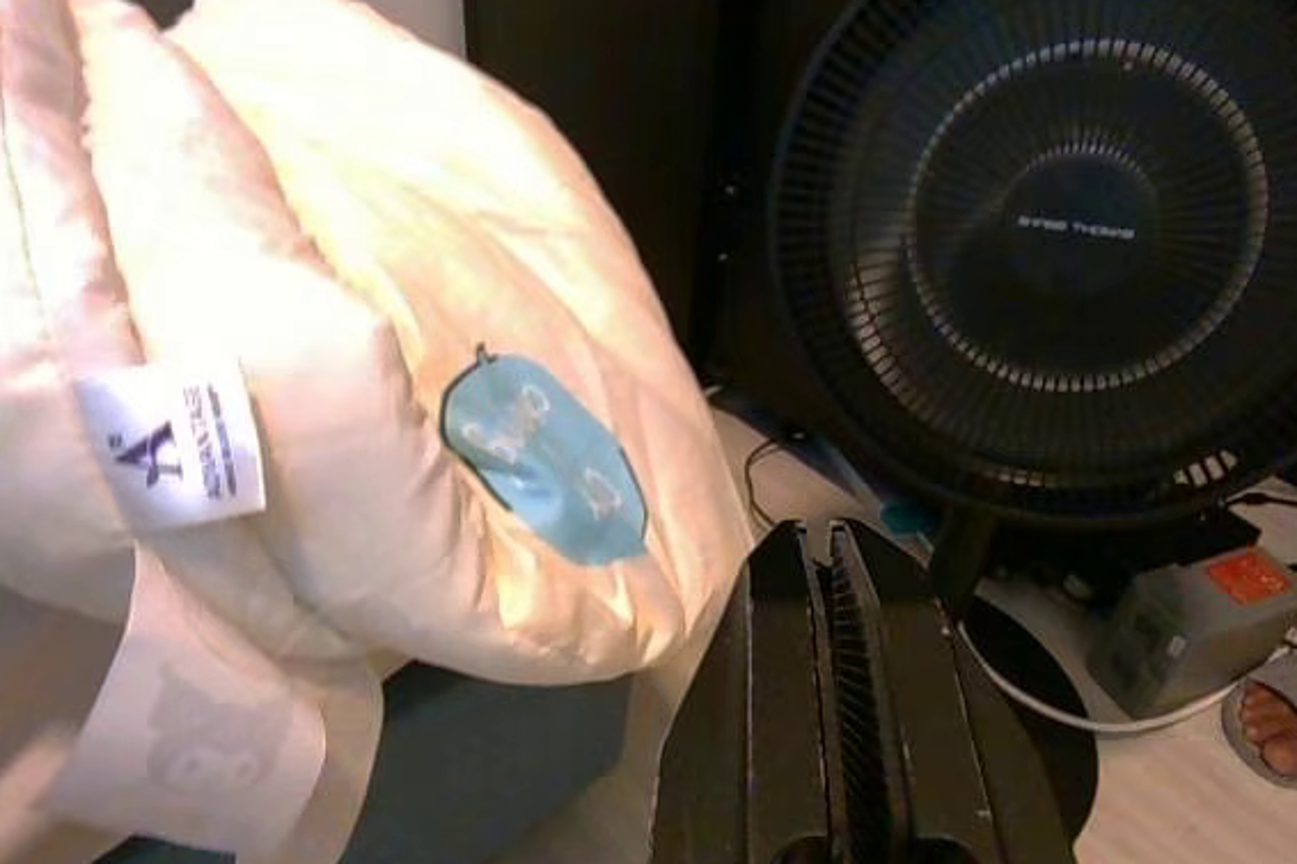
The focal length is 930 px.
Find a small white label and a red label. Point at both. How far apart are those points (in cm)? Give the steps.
Small white label: pixel (175, 441), depth ≈ 22.2 cm
Red label: pixel (1250, 578), depth ≈ 85.2 cm
Difference across the image ≈ 62.1 cm
Depth difference = 85.2 - 22.2 = 63.0 cm
Straight-line distance = sqrt(difference across the image^2 + depth difference^2) = sqrt(62.1^2 + 63.0^2) = 88.5 cm
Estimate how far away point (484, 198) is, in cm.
38.9
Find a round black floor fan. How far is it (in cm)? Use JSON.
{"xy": [1112, 200], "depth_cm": 51.3}
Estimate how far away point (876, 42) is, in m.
0.517
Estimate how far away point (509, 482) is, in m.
0.323
